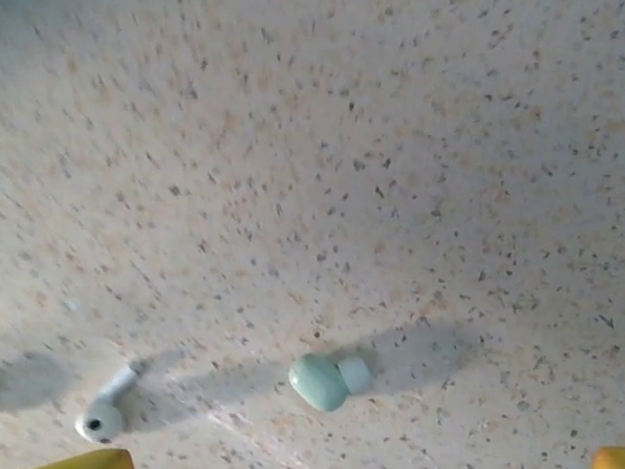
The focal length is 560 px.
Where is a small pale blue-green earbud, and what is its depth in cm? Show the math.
Location: (320, 380)
Opposite edges: (300, 394), (358, 358)
Size in pixels = sqrt((358 - 300)**2 + (394 - 358)**2) = 68 px
Real size ~ 2.3 cm
Distance = focal length * real size / size in pixels = 560 * 2.3 / 68 = 18.9 cm
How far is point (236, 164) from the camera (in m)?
0.204
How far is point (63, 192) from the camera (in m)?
0.219
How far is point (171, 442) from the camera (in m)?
0.208
